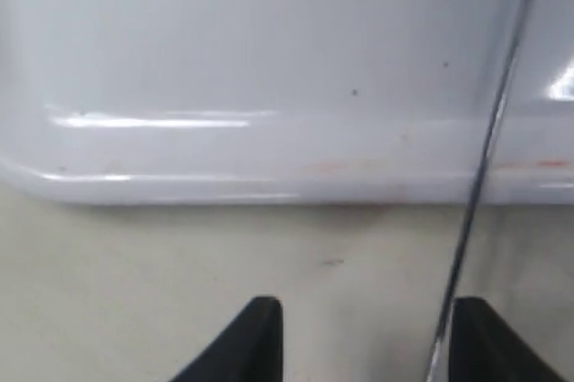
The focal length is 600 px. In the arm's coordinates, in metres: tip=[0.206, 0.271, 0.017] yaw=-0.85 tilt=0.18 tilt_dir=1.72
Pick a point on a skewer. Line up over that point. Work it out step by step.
Skewer: at (470, 206)
Spot straight below the gripper: (383, 286)
Offset right in the picture: about 0.019 m
Offset up in the picture: about 0.022 m
Picture right, in the arm's axes = (cos(yaw), sin(yaw)) = (cos(-0.85), sin(-0.85)) = (0.660, -0.751)
Picture up, in the arm's axes = (-sin(yaw), cos(yaw)) = (0.751, 0.660)
Move = offset right * picture right + offset up * picture up = 0.019 * (0.660, -0.751) + 0.022 * (0.751, 0.660) = (0.029, 0.000) m
New position = tip + move = (0.206, 0.271) + (0.029, 0.000) = (0.235, 0.271) m
Distance to move = sqrt(0.029^2 + 0.000^2) = 0.029 m
Already lined up (within 0.02 m)? 0.029 >= 0.02, so no
